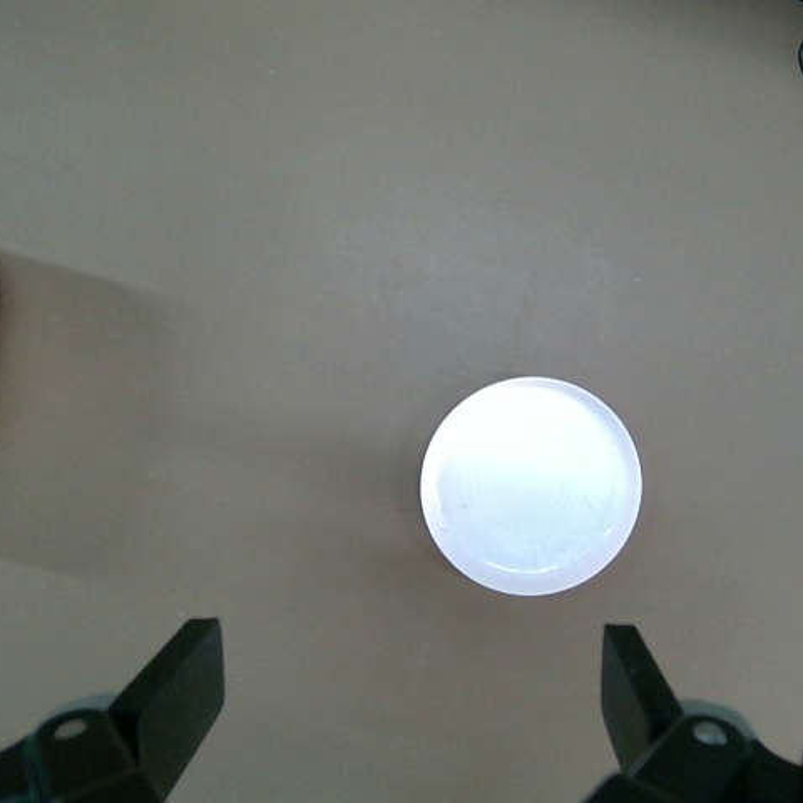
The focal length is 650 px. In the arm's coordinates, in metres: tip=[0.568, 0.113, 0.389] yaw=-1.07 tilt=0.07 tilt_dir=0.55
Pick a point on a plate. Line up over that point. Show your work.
Plate: pixel (532, 472)
Going straight down, the gripper lands at: (445, 454)
Offset right in the image: about 0.073 m
Offset up in the image: about -0.017 m
Image right, in the arm's axes = (cos(yaw), sin(yaw)) = (cos(-1.07), sin(-1.07)) = (0.480, -0.877)
Image up, in the arm's axes = (-sin(yaw), cos(yaw)) = (0.877, 0.480)
Move = offset right * image right + offset up * image up = 0.073 * (0.480, -0.877) + (-0.017) * (0.877, 0.480) = (0.020, -0.072) m
Goal = tip + move = (0.568, 0.113) + (0.020, -0.072) = (0.588, 0.041) m
Distance to move = sqrt(0.020^2 + (-0.072)^2) = 0.075 m
Lined up to begin with (within 0.02 m)? 0.075 >= 0.02, so no
